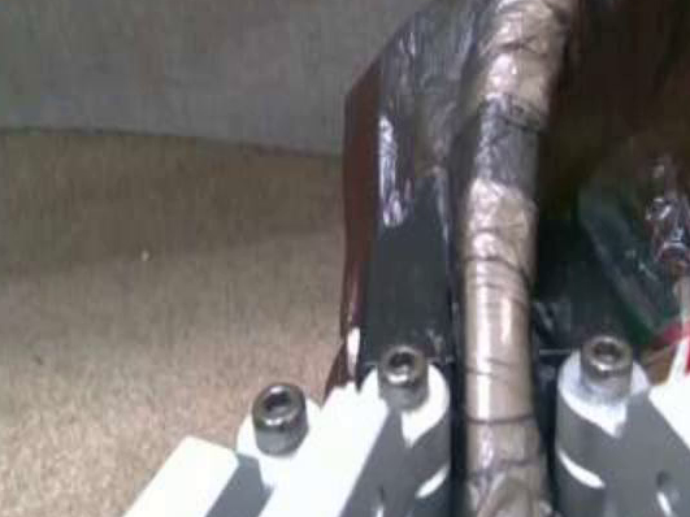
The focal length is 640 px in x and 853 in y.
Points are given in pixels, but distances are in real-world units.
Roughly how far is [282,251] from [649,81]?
1.253 ft

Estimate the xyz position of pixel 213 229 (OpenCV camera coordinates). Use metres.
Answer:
(-0.109, -0.019, 0.539)

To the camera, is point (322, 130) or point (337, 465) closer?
point (337, 465)

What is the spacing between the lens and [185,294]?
0.516 m

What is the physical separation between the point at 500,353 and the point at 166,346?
0.430 metres

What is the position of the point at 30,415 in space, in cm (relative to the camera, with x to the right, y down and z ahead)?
(-22.4, 8.3, 48.2)

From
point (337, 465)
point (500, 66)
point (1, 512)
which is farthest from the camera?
point (1, 512)

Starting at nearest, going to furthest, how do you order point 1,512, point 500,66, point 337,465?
point 337,465 < point 500,66 < point 1,512

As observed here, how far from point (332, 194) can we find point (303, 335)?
0.331 feet

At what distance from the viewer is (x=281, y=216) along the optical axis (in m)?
0.538

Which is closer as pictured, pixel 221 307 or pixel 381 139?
pixel 381 139

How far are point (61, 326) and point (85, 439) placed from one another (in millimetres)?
76

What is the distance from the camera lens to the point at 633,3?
0.479 ft

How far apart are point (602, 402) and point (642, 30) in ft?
0.309

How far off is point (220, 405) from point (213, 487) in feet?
1.316

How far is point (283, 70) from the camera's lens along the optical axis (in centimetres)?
50.2

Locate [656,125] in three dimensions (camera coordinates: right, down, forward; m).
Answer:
(0.096, -0.031, 0.184)

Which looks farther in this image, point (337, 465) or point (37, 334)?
point (37, 334)

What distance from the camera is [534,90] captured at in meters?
0.116

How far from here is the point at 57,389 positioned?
49.0 cm

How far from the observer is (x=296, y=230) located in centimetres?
53.1

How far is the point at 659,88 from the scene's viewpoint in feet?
0.577

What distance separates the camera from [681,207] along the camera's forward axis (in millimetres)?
184
